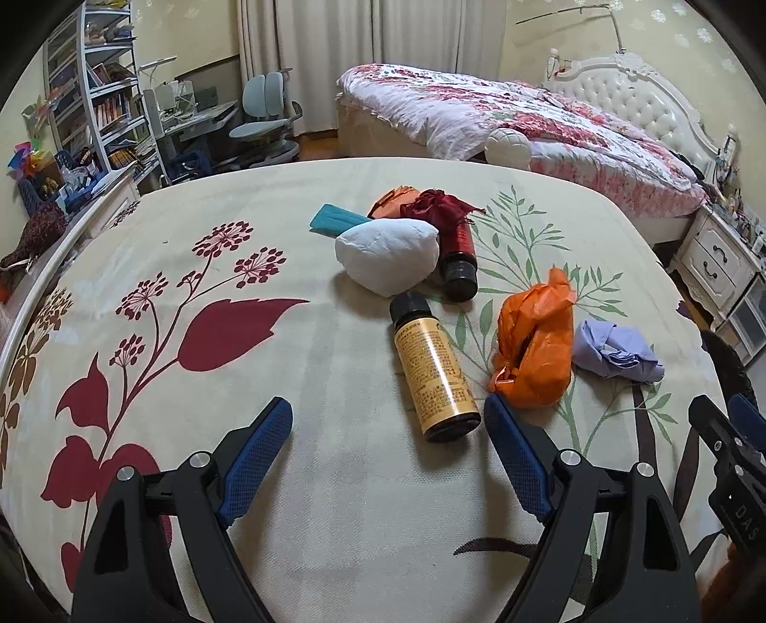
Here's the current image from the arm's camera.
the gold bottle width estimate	23 mm.
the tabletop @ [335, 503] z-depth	101 mm.
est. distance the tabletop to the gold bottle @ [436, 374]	67 mm.
